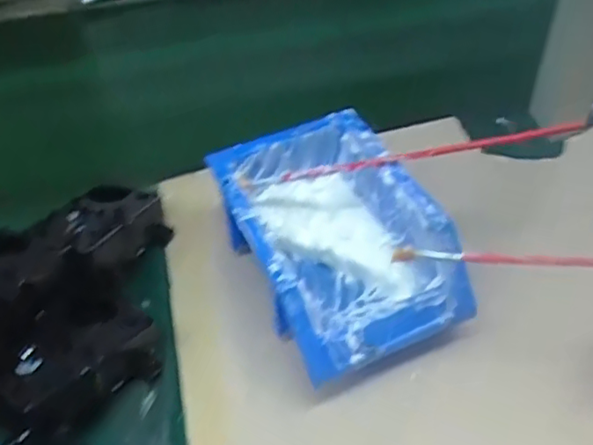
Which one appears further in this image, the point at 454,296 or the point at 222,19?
the point at 222,19

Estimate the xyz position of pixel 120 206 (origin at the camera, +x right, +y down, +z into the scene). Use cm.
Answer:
(-13.7, -1.3, 47.6)

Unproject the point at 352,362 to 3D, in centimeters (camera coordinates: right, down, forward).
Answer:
(3.5, 8.7, 37.8)

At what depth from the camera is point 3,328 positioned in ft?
1.197

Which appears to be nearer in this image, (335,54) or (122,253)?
(122,253)

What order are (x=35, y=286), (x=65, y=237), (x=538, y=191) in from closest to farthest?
1. (x=35, y=286)
2. (x=65, y=237)
3. (x=538, y=191)

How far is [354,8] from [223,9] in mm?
180

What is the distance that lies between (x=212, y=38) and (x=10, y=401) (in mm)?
627

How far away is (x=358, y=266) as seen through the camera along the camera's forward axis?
44.9 centimetres

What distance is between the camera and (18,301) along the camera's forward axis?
377 mm

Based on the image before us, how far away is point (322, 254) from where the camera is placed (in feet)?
1.513

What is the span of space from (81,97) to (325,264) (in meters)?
0.530

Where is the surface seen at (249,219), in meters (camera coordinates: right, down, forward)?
(-0.031, -0.002, 0.406)

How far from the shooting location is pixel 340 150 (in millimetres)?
478

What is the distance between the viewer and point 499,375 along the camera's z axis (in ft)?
1.312

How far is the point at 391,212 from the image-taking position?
440mm

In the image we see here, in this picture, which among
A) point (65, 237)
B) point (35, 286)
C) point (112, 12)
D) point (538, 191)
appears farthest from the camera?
point (112, 12)

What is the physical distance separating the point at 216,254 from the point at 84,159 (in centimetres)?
46.4

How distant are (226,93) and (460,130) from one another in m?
0.430

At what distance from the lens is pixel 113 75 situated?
0.846 meters

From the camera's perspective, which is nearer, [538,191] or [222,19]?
[538,191]

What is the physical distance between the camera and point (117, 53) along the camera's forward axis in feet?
2.752

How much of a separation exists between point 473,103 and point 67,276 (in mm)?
674
